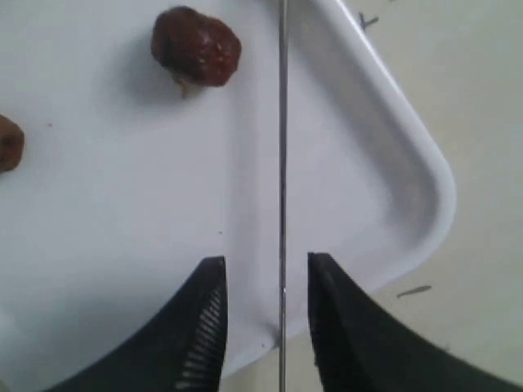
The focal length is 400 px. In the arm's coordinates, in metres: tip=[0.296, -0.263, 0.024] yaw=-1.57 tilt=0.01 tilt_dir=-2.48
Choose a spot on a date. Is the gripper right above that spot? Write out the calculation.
Date: at (196, 45)
Spot straight below the gripper: (263, 228)
Error right in the picture ~ -0.019 m
Error up in the picture ~ 0.067 m
Picture right, in the arm's axes = (cos(yaw), sin(yaw)) = (cos(-1.57), sin(-1.57)) = (0.001, -1.000)
Picture up, in the arm's axes = (-sin(yaw), cos(yaw)) = (1.000, 0.001)
Move = error right * picture right + error up * picture up = -0.019 * (0.001, -1.000) + 0.067 * (1.000, 0.001) = (0.067, 0.019) m
Goal = tip + move = (0.296, -0.263) + (0.067, 0.019) = (0.363, -0.244) m
Distance to move = sqrt(0.067**2 + 0.019**2) = 0.070 m
Lined up (within 0.02 m)? 0.070 >= 0.02, so no
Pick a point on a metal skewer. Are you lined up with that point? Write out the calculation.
Metal skewer: at (282, 162)
Spot straight below the gripper: (263, 228)
Error right in the picture ~ 0.007 m
Error up in the picture ~ 0.026 m
Picture right, in the arm's axes = (cos(yaw), sin(yaw)) = (cos(-1.57), sin(-1.57)) = (0.001, -1.000)
Picture up, in the arm's axes = (-sin(yaw), cos(yaw)) = (1.000, 0.001)
Move = error right * picture right + error up * picture up = 0.007 * (0.001, -1.000) + 0.026 * (1.000, 0.001) = (0.026, -0.007) m
Goal = tip + move = (0.296, -0.263) + (0.026, -0.007) = (0.322, -0.270) m
Distance to move = sqrt(0.026**2 + (-0.007)**2) = 0.027 m
Lined up (within 0.02 m)? 0.027 >= 0.02, so no
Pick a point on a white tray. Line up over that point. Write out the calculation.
White tray: at (122, 204)
Spot straight below the gripper: (263, 228)
Error right in the picture ~ -0.052 m
Error up in the picture ~ 0.009 m
Picture right, in the arm's axes = (cos(yaw), sin(yaw)) = (cos(-1.57), sin(-1.57)) = (0.001, -1.000)
Picture up, in the arm's axes = (-sin(yaw), cos(yaw)) = (1.000, 0.001)
Move = error right * picture right + error up * picture up = -0.052 * (0.001, -1.000) + 0.009 * (1.000, 0.001) = (0.009, 0.052) m
Goal = tip + move = (0.296, -0.263) + (0.009, 0.052) = (0.305, -0.211) m
Distance to move = sqrt(0.009**2 + 0.052**2) = 0.053 m
Already lined up (within 0.02 m)? 0.053 >= 0.02, so no
